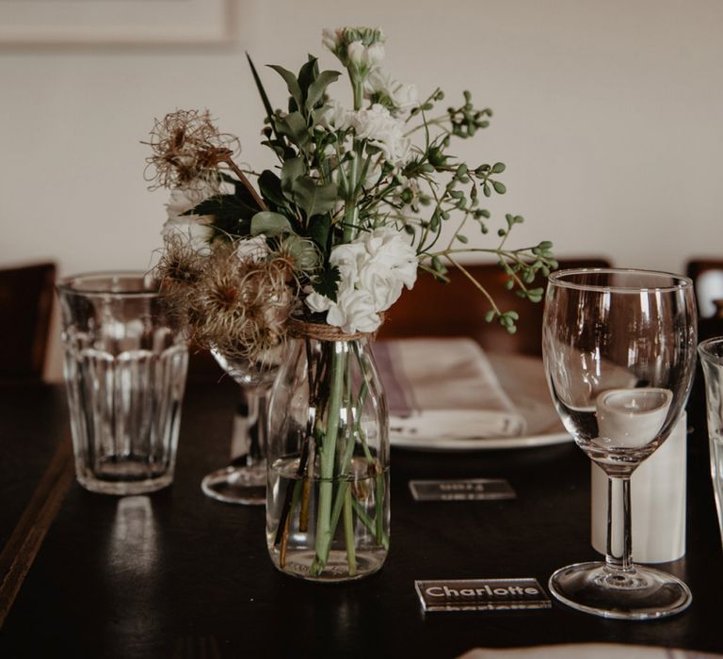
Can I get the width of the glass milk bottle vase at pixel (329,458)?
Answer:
Side to side, the width of the glass milk bottle vase at pixel (329,458) is about 5.5 centimeters.
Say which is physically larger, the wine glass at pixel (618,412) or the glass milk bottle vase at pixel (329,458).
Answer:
Comparing the glass milk bottle vase at pixel (329,458) with the wine glass at pixel (618,412) by longest dimension, the larger is the wine glass.
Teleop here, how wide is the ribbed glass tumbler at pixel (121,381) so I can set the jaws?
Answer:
For the ribbed glass tumbler at pixel (121,381), the width is 6.6 centimeters.
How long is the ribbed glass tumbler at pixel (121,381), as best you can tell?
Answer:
End to end, the ribbed glass tumbler at pixel (121,381) spans about 12.3 centimeters.
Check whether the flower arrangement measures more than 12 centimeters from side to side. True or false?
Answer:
true
